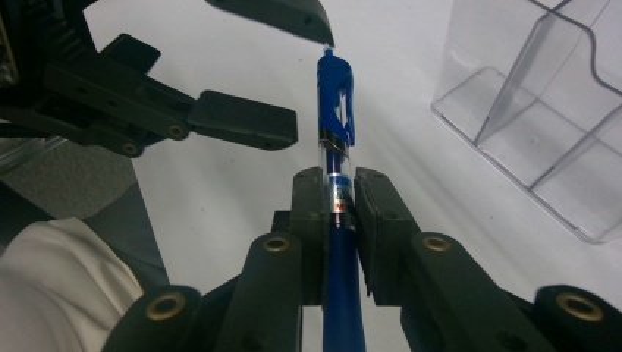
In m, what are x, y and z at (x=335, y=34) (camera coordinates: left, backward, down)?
(-0.022, -0.275, -0.122)

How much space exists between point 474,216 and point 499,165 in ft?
0.127

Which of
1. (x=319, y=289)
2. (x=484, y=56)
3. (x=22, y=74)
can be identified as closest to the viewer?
(x=319, y=289)

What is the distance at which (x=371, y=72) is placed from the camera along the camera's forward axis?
250 millimetres

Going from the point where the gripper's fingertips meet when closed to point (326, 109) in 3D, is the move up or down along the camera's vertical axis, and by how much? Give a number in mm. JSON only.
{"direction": "up", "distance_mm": 30}

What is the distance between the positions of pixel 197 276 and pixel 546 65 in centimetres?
21.7

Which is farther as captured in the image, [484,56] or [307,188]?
[484,56]

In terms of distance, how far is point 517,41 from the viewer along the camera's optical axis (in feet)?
0.441

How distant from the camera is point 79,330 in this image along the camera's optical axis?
0.217m

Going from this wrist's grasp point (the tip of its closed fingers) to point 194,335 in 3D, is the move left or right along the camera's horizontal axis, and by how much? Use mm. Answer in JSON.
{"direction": "left", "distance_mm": 27}

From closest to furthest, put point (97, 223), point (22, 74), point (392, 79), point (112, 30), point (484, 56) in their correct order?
point (22, 74), point (484, 56), point (392, 79), point (97, 223), point (112, 30)

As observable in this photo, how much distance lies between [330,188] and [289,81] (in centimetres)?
18.8

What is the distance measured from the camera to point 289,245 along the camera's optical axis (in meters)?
0.066

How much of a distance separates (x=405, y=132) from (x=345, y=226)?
151 millimetres

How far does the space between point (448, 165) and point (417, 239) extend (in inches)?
6.13

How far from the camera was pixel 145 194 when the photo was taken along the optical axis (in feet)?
0.794

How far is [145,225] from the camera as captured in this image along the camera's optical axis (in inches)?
10.31

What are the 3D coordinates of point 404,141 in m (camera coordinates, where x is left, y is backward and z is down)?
(-0.064, -0.219, -0.023)

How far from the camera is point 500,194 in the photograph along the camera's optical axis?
19.2 cm

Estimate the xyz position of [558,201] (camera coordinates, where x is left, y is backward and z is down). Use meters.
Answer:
(-0.143, -0.182, 0.015)

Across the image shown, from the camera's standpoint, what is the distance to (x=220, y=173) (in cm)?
23.7

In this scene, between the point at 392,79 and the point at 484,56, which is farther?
the point at 392,79

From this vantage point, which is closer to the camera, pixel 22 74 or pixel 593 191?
pixel 22 74

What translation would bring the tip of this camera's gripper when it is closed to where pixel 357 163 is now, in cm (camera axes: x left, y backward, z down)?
(-2.3, -10.7, -1.5)

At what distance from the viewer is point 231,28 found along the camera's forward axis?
30.6cm

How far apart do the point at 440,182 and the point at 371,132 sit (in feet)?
0.191

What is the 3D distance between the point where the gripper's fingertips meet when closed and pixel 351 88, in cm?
4.3
